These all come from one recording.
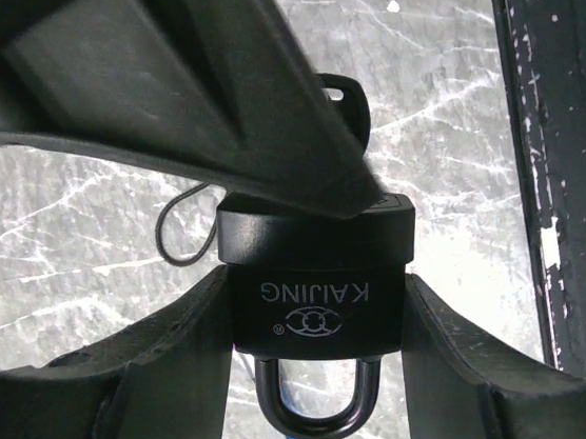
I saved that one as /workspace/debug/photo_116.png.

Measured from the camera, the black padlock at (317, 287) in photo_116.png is 12.7 cm away.
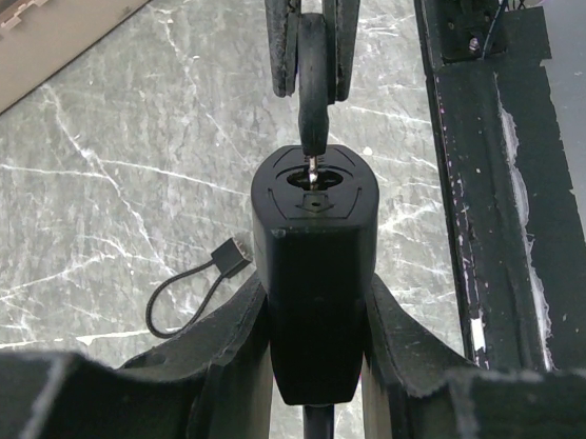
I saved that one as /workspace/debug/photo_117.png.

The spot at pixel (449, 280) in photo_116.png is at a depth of 35.5 cm.
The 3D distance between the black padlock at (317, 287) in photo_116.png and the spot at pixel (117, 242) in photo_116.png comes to 41.1 cm.
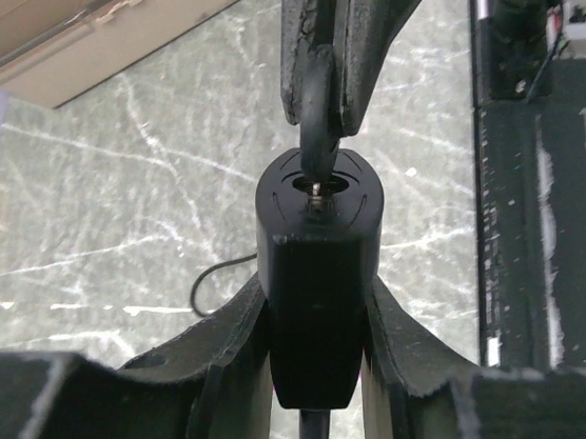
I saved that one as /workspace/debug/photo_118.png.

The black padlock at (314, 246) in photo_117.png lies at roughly 9.3 cm from the camera.
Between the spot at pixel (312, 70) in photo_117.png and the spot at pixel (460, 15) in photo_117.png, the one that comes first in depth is the spot at pixel (312, 70) in photo_117.png.
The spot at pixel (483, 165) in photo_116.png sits 33.6 cm from the camera.
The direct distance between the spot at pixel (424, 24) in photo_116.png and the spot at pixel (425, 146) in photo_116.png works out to 9.4 cm.
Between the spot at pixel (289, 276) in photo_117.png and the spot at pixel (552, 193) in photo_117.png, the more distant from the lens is the spot at pixel (552, 193) in photo_117.png.
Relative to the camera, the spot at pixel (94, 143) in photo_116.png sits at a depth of 10.4 cm.
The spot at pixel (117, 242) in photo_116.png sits 49.3 cm from the camera.
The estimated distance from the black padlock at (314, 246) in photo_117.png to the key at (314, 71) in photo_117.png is 3.5 cm.
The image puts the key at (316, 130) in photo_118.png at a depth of 9.4 cm.
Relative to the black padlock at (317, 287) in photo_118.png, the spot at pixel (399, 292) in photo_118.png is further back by 39.8 cm.
